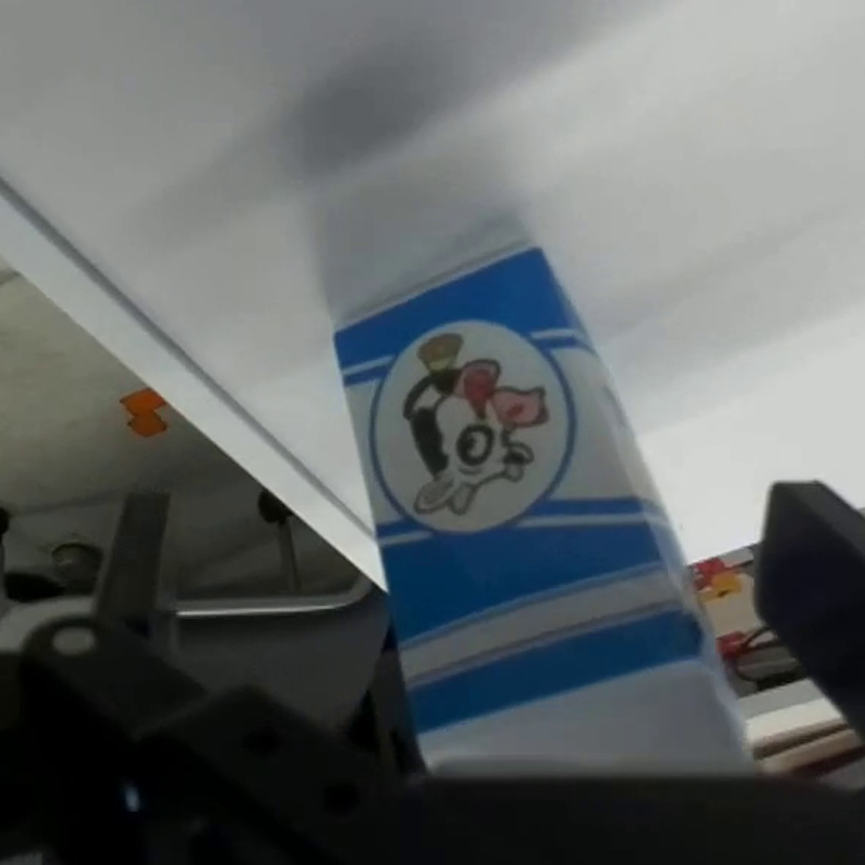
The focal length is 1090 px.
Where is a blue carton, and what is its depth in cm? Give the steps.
Position in the image: (553, 643)
Opposite edges: (390, 593), (655, 497)
Apparent size = √((655 - 390)² + (593 - 497)²) = 282 px
Actual size ≈ 4.1 cm
Depth = focal length × actual size / apparent size = 1090 × 4.1 / 282 = 15.8 cm
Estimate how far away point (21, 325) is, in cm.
133.7
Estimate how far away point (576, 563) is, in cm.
15.3
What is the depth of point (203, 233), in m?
0.178
